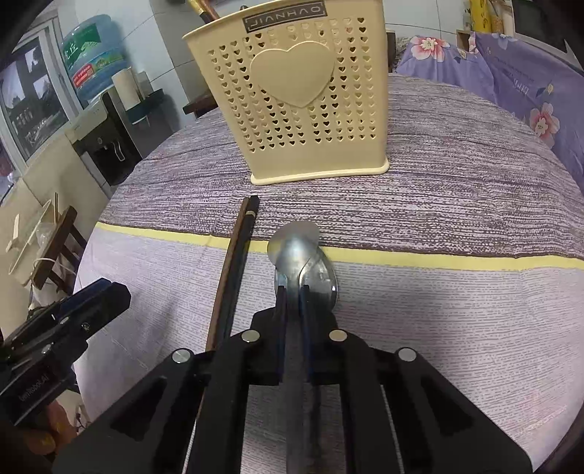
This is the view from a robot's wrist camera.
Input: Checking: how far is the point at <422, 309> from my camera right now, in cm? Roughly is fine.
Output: 11 cm
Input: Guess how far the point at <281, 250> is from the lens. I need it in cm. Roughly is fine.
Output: 13 cm
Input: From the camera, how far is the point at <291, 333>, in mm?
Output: 118 mm
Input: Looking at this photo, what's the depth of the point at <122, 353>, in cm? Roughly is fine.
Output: 13 cm
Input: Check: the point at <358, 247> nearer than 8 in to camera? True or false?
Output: True
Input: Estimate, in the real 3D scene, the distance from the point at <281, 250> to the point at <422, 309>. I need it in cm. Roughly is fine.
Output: 9 cm
